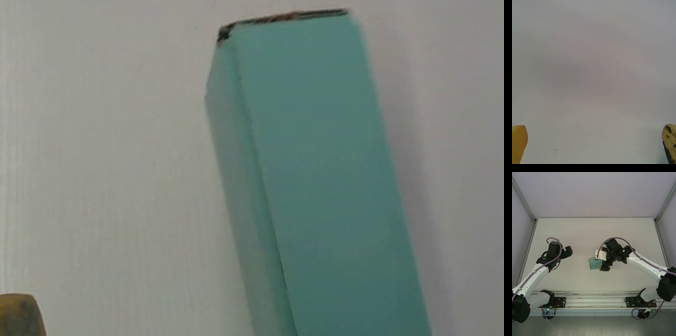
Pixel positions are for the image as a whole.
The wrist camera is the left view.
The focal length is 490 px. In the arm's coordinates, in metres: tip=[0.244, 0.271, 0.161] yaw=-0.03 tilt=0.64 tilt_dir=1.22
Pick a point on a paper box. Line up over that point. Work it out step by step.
Paper box: at (334, 230)
Going straight down, the gripper lands at: (217, 258)
Error right in the image ≈ 0.023 m
Error up in the image ≈ 0.017 m
Image right, in the arm's axes = (cos(yaw), sin(yaw)) = (cos(-0.03), sin(-0.03)) = (1.000, -0.030)
Image up, in the arm's axes = (-sin(yaw), cos(yaw)) = (0.030, 1.000)
Move = error right × image right + error up × image up = 0.023 × (1.000, -0.030) + 0.017 × (0.030, 1.000) = (0.024, 0.016) m
New position = tip + move = (0.244, 0.271) + (0.024, 0.016) = (0.268, 0.287) m
Distance to move = √(0.024² + 0.016²) = 0.029 m
Lined up before moving (within 0.02 m)? 0.029 ≥ 0.02, so no
